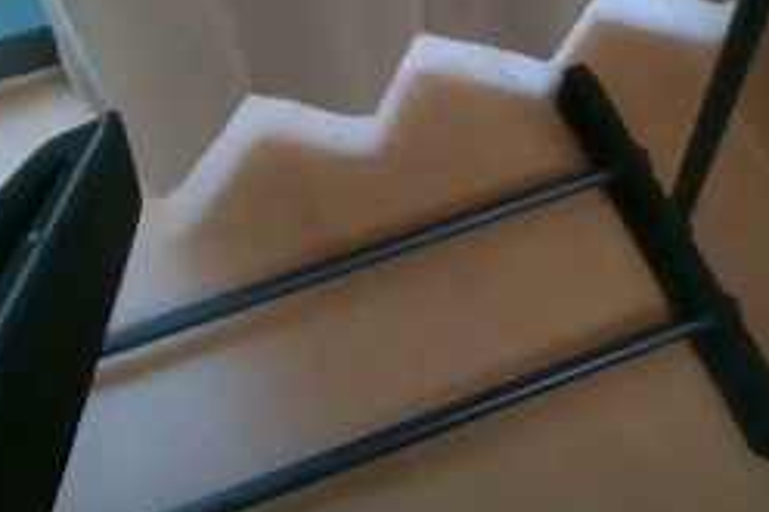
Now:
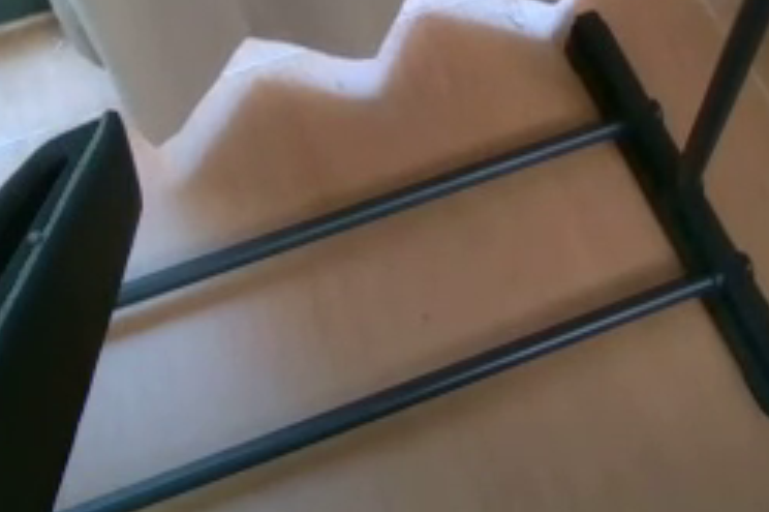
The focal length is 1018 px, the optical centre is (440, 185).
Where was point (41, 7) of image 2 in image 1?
[50, 61]
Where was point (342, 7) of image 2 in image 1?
[341, 59]
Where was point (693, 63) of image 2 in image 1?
[680, 115]
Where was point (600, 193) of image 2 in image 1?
[589, 239]
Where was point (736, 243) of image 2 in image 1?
[723, 286]
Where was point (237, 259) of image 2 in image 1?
[236, 304]
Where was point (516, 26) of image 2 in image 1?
[511, 82]
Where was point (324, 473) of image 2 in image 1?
out of view
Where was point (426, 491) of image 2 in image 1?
out of view
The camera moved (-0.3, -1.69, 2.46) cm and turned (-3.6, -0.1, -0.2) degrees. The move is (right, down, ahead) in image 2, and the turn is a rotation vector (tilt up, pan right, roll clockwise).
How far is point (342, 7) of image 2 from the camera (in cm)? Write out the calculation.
Same point in image 1: (341, 59)
Lens distortion: small
Without the rotation = (341, 59) rotated by (3.6, 0.1, 0.2) degrees = (342, -7)
Disparity in y = -7 - 7 = -14 px
Pixels from centre = -7 - 185 = -192 px
Depth = (focal length * move down - pixels from centre * move ahead) / disparity = (1018 * (-1.69) - (-192) * 2.46) / (-14) = (-1720.42 - (-472.32)) / (-14) = -1248.1 / (-14) = 89.1 cm
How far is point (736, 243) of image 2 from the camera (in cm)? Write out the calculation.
Same point in image 1: (723, 286)
Lens distortion: small
Without the rotation = (723, 286) rotated by (3.6, 0.1, 0.2) degrees = (723, 223)
Disparity in y = 223 - 243 = -20 px
Pixels from centre = 223 - 185 = 38 px
Depth = (focal length * move down - pixels from centre * move ahead) / disparity = (1018 * (-1.69) - 38 * 2.46) / (-20) = (-1720.42 - 93.48) / (-20) = -1813.9 / (-20) = 90.7 cm
